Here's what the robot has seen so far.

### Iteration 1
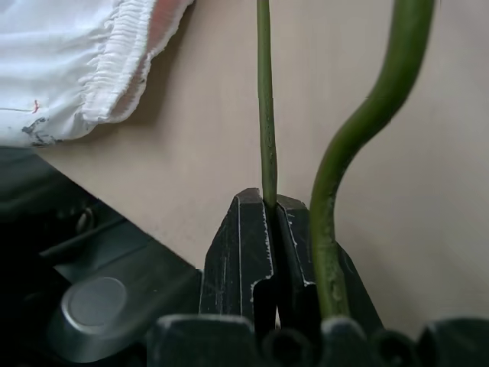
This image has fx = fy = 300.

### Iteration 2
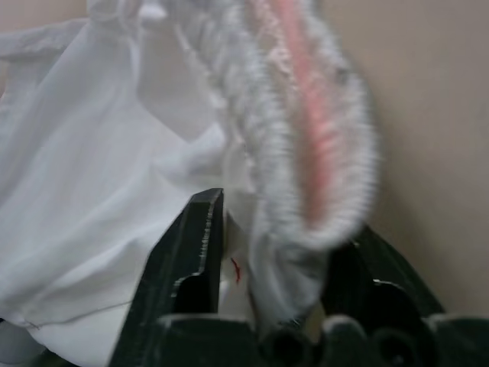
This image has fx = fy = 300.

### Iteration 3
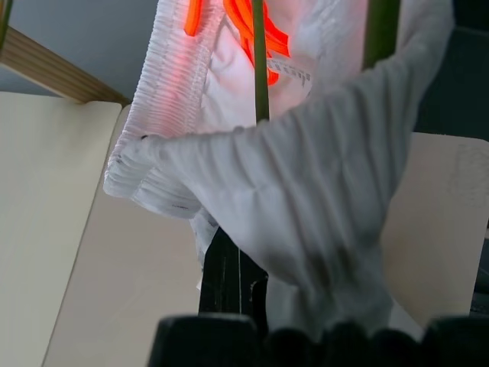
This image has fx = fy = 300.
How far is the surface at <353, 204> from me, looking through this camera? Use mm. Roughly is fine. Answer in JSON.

{"value_mm": 70}

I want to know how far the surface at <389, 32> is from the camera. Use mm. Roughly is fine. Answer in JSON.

{"value_mm": 75}

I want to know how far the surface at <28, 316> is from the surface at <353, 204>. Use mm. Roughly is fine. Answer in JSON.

{"value_mm": 497}

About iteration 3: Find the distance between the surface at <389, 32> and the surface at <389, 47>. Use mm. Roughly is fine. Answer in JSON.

{"value_mm": 4}

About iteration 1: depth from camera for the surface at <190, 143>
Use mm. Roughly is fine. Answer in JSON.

{"value_mm": 185}

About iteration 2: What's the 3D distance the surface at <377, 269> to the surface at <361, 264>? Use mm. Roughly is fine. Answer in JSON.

{"value_mm": 3}

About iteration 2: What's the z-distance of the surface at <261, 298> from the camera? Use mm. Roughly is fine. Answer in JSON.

{"value_mm": 78}

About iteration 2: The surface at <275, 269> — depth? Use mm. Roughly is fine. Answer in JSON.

{"value_mm": 71}

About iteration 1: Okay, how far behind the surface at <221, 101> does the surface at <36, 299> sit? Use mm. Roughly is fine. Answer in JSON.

{"value_mm": 99}

